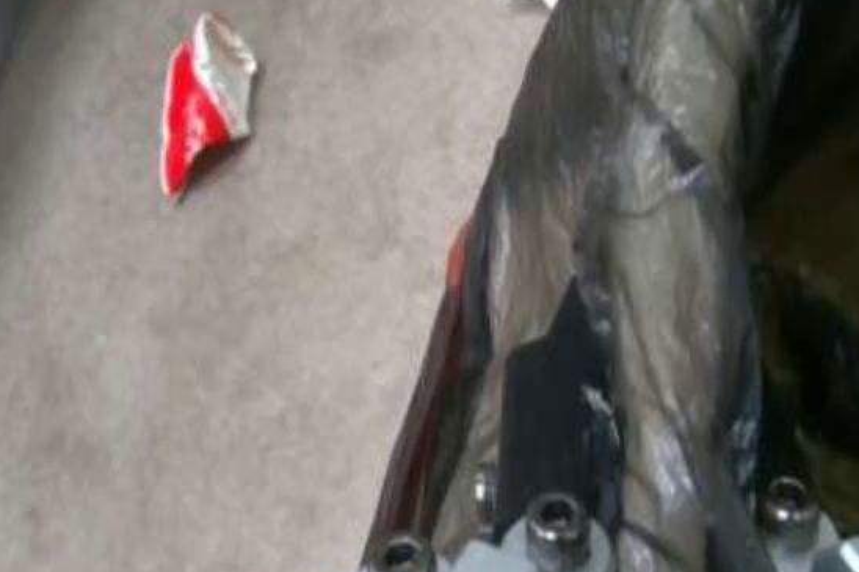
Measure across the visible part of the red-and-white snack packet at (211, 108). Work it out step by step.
Actual span ≈ 8.8 cm
Edge pixels: (163, 103), (247, 112)
Span in pixels = sqrt((247 - 163)^2 + (112 - 103)^2) = 84 px
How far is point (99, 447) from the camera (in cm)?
63.8
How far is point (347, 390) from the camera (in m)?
0.620
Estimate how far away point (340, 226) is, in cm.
70.8
